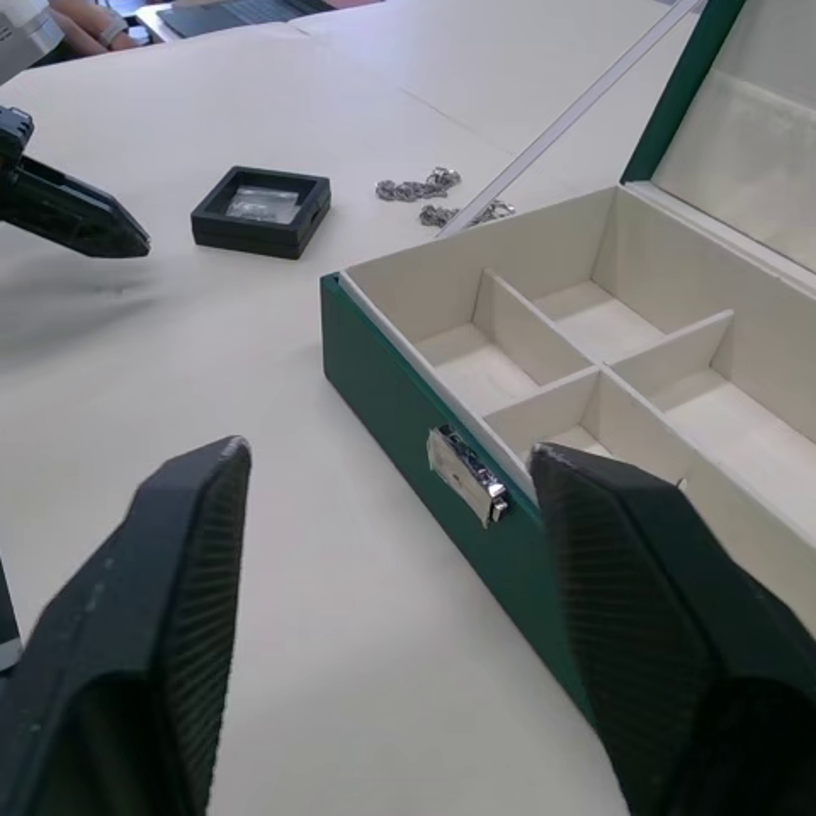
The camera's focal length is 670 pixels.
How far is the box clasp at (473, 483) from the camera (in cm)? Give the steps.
Physical size ≈ 3.8 cm
Edge pixels: (429, 434), (502, 515)
Size in pixels = sqrt((502 - 429)^2 + (515 - 434)^2) = 109 px
Distance = focal length * physical size / size in pixels = 670 * 3.8 / 109 = 23.4 cm
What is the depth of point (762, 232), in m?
0.304
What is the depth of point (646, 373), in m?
0.292
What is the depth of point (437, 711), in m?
0.215
